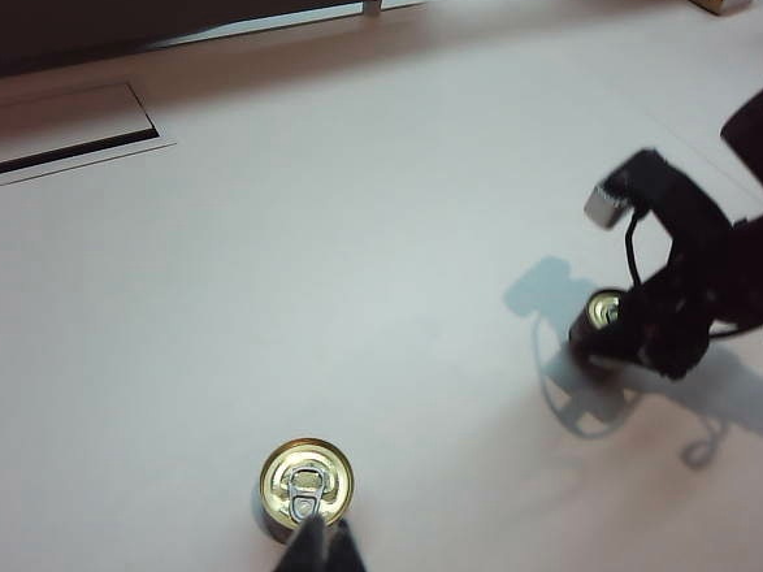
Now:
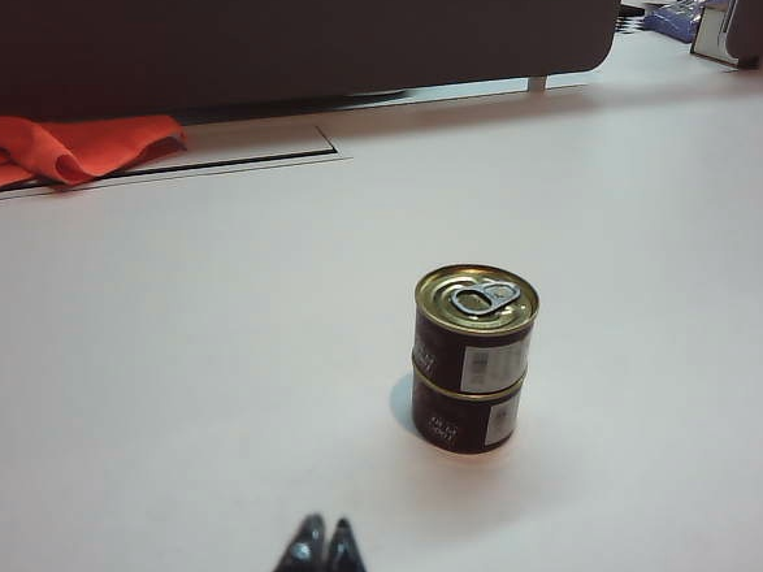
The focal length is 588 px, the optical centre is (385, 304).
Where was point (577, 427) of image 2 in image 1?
[395, 509]
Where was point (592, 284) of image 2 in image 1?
[414, 330]
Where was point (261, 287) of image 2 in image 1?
[102, 372]
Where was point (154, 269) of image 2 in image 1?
out of view
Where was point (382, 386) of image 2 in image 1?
[234, 490]
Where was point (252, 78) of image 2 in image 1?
[41, 31]
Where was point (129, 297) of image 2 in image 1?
out of view
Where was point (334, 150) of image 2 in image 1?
[154, 130]
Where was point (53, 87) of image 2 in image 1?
out of view
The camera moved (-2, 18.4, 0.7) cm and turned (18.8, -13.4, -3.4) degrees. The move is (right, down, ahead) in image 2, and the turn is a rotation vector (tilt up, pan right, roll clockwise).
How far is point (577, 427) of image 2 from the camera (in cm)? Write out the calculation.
Match in image 1: (395, 509)
Lens distortion: small
Corrected for the turn = (395, 509) rotated by (-18.8, 13.4, 3.4) degrees = (531, 782)
Shift in y = 782 - 427 = 355 px
Pixels from centre = 782 - 304 = 478 px
Depth = (focal length * move down - pixels from centre * move ahead) / shift = (588 * 18.4 - 478 * 0.7) / 355 = (10819.2 - 334.6) / 355 = 10484.6 / 355 = 29.5 cm
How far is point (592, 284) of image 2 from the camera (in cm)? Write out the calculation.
Match in image 1: (414, 330)
Lens distortion: small
Corrected for the turn = (414, 330) rotated by (-18.8, 13.4, 3.4) degrees = (557, 546)
Shift in y = 546 - 284 = 262 px
Pixels from centre = 546 - 304 = 242 px
Depth = (focal length * move down - pixels from centre * move ahead) / shift = (588 * 18.4 - 242 * 0.7) / 262 = (10819.2 - 169.4) / 262 = 10649.8 / 262 = 40.6 cm
